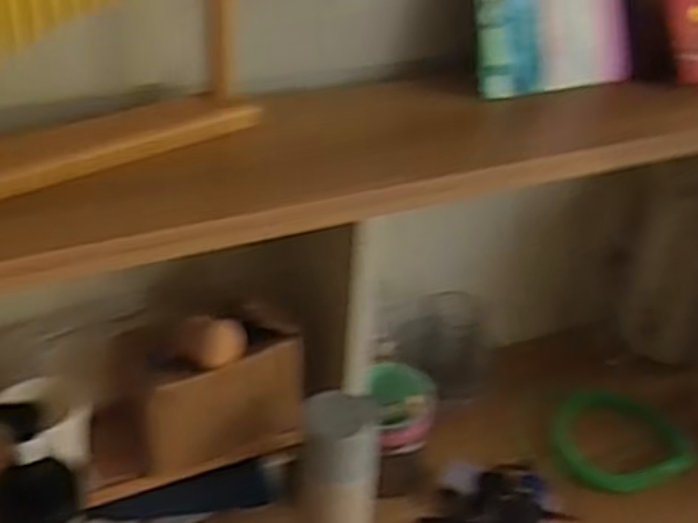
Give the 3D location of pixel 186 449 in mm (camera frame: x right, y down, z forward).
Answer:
(-136, 158, 788)

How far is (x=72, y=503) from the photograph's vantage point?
2.349ft

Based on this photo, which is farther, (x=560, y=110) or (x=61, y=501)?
(x=560, y=110)

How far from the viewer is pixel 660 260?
1048 mm

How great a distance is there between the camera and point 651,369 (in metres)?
1.09

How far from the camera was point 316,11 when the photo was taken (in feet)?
2.71

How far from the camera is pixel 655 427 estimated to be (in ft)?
3.46

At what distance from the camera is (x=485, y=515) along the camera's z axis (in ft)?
2.87

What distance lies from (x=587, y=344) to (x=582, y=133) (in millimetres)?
324

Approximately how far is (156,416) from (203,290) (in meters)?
0.15

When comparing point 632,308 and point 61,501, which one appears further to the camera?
point 632,308

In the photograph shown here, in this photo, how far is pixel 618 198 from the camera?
1053 mm

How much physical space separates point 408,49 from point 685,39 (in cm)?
27.6

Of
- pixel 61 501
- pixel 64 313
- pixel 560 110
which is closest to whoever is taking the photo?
pixel 61 501

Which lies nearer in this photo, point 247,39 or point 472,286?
point 247,39

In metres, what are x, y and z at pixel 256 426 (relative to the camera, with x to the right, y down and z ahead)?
(-0.080, 0.144, 0.814)

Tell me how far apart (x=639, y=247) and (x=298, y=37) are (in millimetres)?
489

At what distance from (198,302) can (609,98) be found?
17.72 inches

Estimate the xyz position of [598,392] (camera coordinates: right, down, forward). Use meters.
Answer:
(0.303, 0.159, 1.105)

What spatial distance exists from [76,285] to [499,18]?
451 millimetres

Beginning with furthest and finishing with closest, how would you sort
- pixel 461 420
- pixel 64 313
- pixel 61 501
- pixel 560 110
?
pixel 461 420 > pixel 560 110 > pixel 64 313 > pixel 61 501

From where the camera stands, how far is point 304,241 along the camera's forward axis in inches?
35.52

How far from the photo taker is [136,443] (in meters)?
0.79
